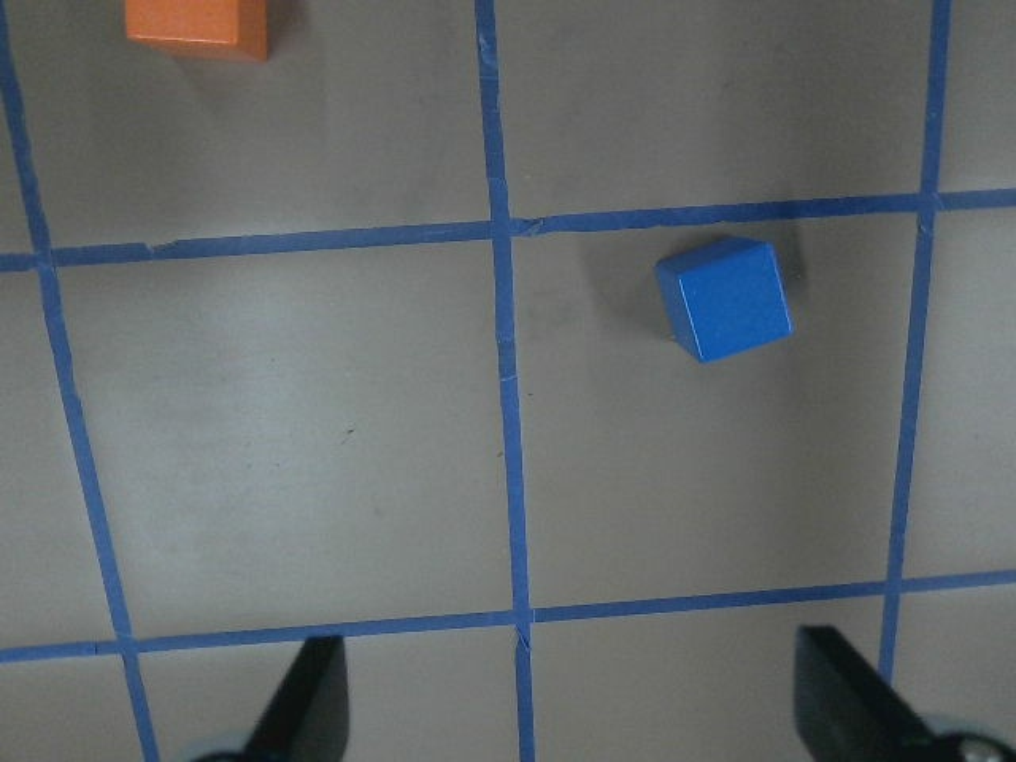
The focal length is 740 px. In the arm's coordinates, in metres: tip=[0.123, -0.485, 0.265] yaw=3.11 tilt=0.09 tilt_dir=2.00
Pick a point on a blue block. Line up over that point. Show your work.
Blue block: pixel (724, 300)
Going straight down, the gripper lands at: (513, 391)
Offset right in the picture ≈ 0.103 m
Offset up in the picture ≈ 0.054 m
Picture right, in the arm's axes = (cos(yaw), sin(yaw)) = (cos(3.11), sin(3.11)) = (-1.000, 0.032)
Picture up, in the arm's axes = (-sin(yaw), cos(yaw)) = (-0.032, -1.000)
Move = offset right · picture right + offset up · picture up = 0.103 · (-1.000, 0.032) + 0.054 · (-0.032, -1.000) = (-0.105, -0.051) m
Target = tip + move = (0.123, -0.485) + (-0.105, -0.051) = (0.018, -0.536) m
Length of the move = √((-0.105)² + (-0.051)²) = 0.117 m
Lined up before the move (within 0.02 m)? 0.117 ≥ 0.02, so no
